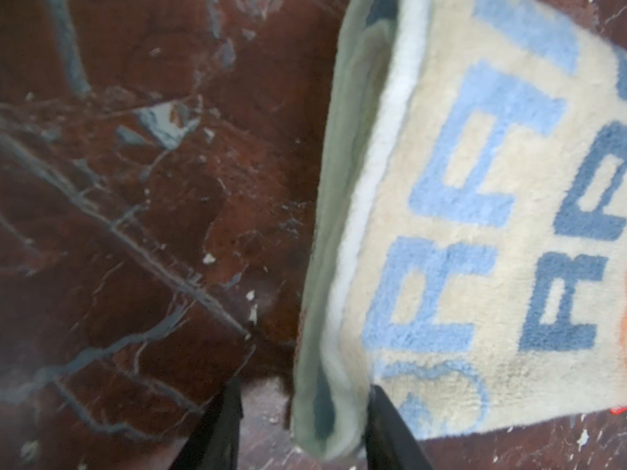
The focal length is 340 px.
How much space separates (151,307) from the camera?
0.085 metres

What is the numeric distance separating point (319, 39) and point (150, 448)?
112 mm

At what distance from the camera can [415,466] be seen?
6.8 cm

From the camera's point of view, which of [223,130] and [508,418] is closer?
[223,130]

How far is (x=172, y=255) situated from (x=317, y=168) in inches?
1.73

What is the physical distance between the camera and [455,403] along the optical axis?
0.110m

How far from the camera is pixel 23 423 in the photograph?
0.259 feet

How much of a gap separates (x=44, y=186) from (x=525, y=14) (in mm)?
114

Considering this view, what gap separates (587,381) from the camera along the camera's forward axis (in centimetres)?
14.0

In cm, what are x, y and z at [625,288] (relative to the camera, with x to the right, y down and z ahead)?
(12.7, 1.9, 14.4)

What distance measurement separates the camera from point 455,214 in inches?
3.66

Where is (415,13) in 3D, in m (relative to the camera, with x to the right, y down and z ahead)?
(0.020, -0.041, 0.064)

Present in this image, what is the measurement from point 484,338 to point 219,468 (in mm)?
86

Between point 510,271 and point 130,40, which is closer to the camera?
point 130,40

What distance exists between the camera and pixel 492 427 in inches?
4.71

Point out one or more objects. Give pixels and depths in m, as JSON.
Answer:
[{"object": "lettered towel", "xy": [525, 224], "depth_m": 0.106}]

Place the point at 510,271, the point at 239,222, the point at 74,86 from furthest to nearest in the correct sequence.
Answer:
the point at 510,271
the point at 239,222
the point at 74,86

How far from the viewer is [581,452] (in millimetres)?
199
